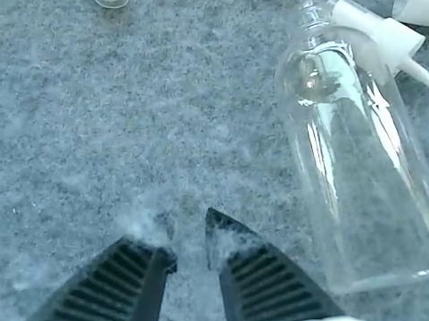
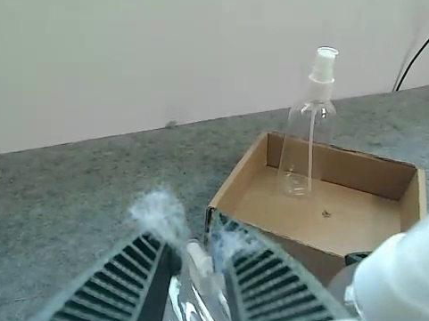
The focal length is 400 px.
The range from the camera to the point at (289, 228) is thirty-six centimetres.
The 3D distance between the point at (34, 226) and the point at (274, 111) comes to thirty-six centimetres.
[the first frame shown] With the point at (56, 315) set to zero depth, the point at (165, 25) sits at eleven centimetres.
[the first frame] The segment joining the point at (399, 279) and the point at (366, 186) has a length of four centimetres.
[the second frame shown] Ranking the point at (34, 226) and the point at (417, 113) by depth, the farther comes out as the point at (417, 113).
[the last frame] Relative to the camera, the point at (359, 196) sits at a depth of forty-one centimetres.
